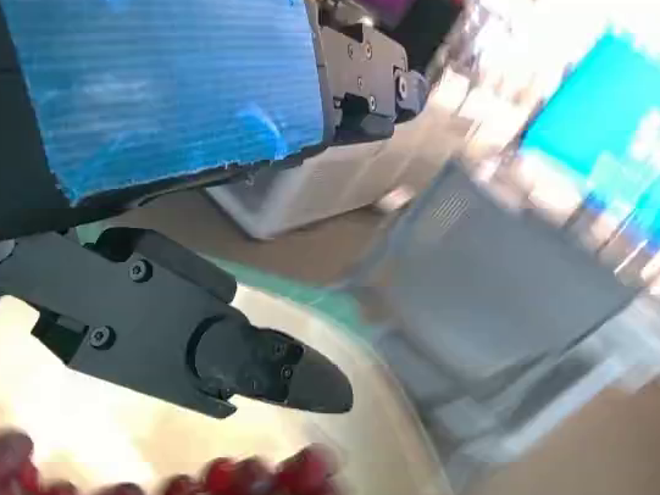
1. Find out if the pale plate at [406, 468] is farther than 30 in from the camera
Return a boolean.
false
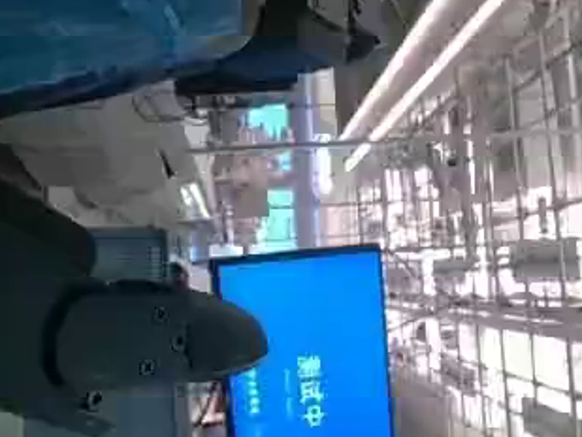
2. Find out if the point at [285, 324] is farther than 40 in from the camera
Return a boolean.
true
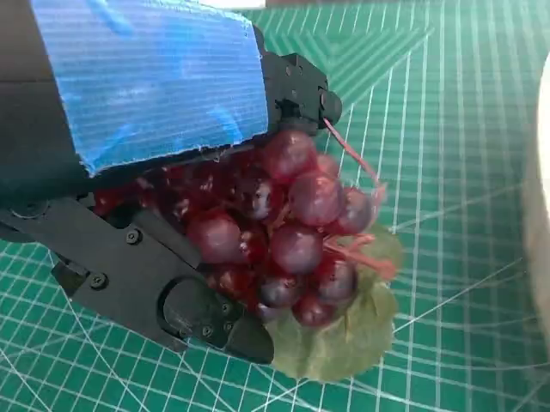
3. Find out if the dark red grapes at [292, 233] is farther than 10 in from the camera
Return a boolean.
false
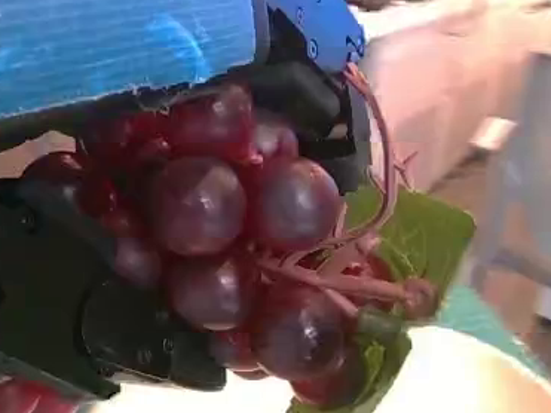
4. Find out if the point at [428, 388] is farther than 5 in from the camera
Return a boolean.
true
